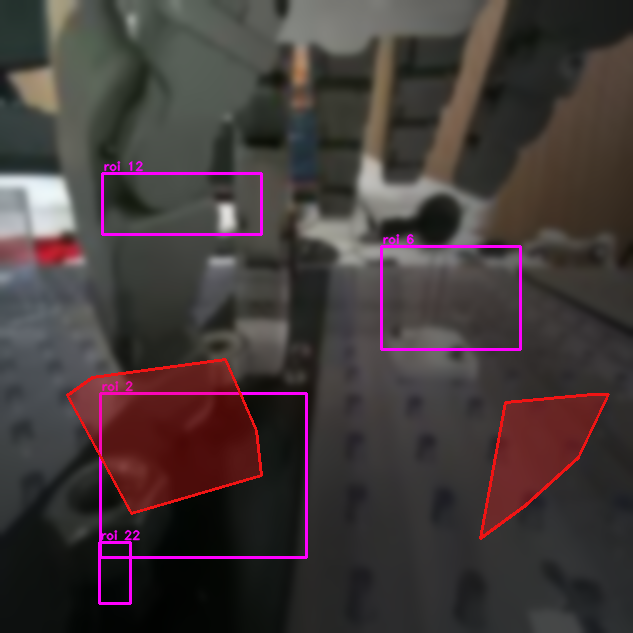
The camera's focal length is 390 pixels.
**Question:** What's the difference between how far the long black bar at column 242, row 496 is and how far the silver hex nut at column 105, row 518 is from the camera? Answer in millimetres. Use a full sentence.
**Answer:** With the silver hex nut at column 105, row 518 set to zero depth, the long black bar at column 242, row 496 sits at 35 mm.

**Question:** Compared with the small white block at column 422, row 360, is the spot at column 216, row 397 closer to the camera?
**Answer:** Yes.

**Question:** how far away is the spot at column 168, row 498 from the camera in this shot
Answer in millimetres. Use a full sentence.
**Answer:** The image puts the spot at column 168, row 498 at a depth of 78 mm.

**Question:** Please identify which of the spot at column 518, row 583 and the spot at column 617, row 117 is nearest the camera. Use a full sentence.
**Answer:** Between the spot at column 518, row 583 and the spot at column 617, row 117, the lens is nearest to the spot at column 518, row 583.

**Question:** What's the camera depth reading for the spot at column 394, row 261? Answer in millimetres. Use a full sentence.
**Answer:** The camera depth at the spot at column 394, row 261 is 781 mm.

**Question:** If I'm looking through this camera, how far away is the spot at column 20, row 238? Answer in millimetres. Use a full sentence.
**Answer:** The spot at column 20, row 238 is at a depth of 376 mm.

